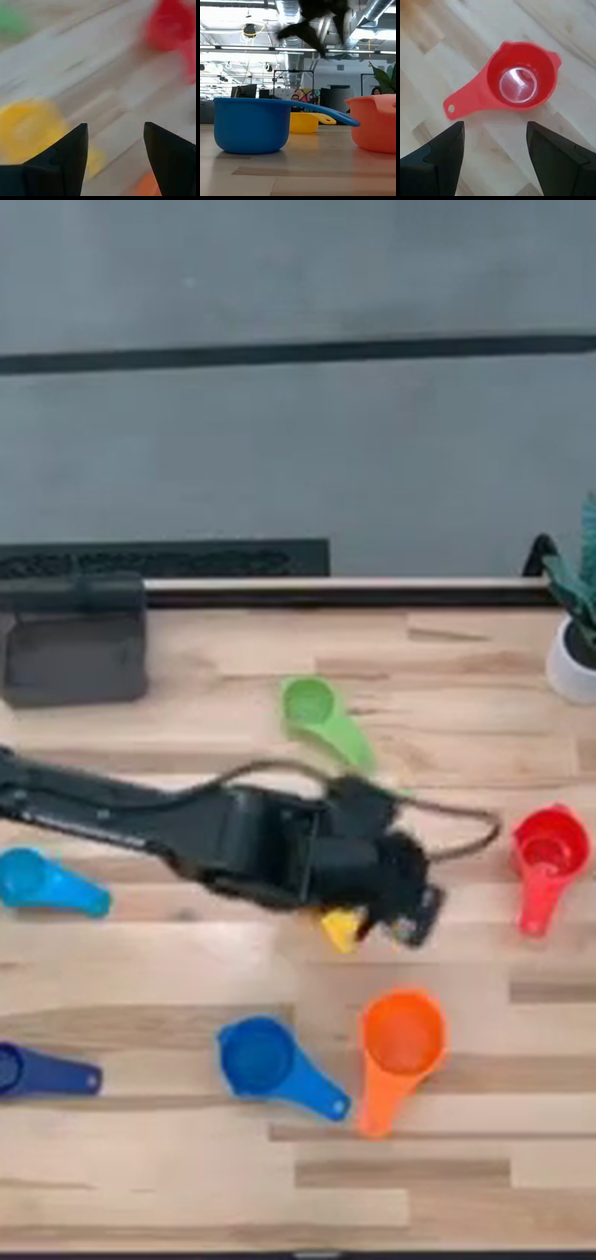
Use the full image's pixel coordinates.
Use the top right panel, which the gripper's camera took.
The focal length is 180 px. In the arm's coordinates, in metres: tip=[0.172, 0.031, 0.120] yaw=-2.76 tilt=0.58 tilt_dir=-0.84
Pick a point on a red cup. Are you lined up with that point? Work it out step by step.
Red cup: pixel (521, 81)
Spot straight below the gripper: (509, 130)
Error right in the picture ≈ 0.018 m
Error up in the picture ≈ 0.066 m
Picture right, in the arm's axes = (cos(yaw), sin(yaw)) = (cos(-2.76), sin(-2.76)) = (-0.928, -0.372)
Picture up, in the arm's axes = (-sin(yaw), cos(yaw)) = (0.372, -0.928)
Move = error right * picture right + error up * picture up = 0.018 * (-0.928, -0.372) + 0.066 * (0.372, -0.928) = (0.008, -0.068) m
New position = tip + move = (0.172, 0.031) + (0.008, -0.068) = (0.180, -0.037) m
Distance to move = sqrt(0.008^2 + (-0.068)^2) = 0.068 m
Lined up (within 0.02 m)? 0.068 >= 0.02, so no
